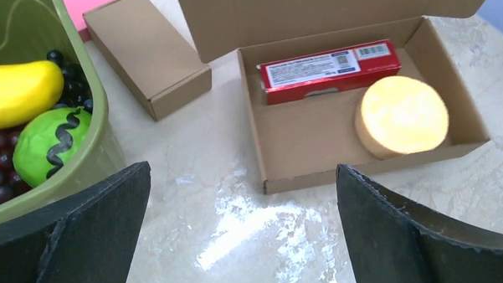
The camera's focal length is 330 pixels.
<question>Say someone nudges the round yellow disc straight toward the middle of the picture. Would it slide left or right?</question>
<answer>left</answer>
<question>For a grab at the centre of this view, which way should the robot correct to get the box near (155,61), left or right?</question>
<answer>left</answer>
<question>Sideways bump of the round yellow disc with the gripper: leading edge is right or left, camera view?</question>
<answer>right</answer>
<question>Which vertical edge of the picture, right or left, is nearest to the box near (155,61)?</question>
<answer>left</answer>
